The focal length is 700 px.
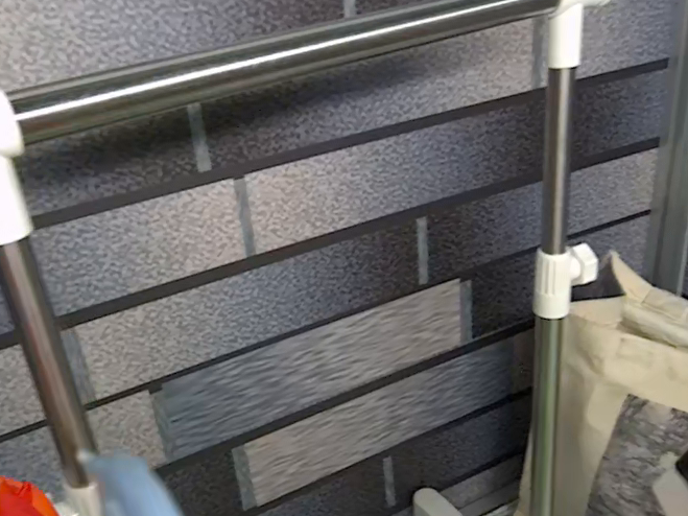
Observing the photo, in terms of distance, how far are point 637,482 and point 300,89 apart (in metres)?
0.474

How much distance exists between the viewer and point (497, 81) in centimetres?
72.3

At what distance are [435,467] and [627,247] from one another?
354mm

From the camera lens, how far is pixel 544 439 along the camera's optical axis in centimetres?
61.4

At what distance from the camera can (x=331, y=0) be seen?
2.021 ft

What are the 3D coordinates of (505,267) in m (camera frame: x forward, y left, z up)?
(0.811, -0.186, -0.013)

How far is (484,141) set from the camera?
2.428 feet

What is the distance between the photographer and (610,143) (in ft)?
2.680

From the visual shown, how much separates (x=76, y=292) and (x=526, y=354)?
21.36 inches

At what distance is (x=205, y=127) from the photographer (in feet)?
1.960

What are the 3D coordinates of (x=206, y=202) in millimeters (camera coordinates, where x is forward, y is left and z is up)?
(618, 119, 43)

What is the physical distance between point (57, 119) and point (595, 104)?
63.5 cm

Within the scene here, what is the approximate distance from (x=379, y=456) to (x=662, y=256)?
42.9 centimetres

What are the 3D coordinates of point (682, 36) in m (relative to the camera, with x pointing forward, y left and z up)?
(0.798, -0.374, 0.226)

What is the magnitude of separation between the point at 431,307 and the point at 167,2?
402mm

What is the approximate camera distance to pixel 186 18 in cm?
56.2

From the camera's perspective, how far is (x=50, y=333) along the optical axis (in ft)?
1.085

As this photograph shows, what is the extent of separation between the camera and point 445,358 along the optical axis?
2.673 ft

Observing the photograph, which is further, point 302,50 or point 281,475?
point 281,475
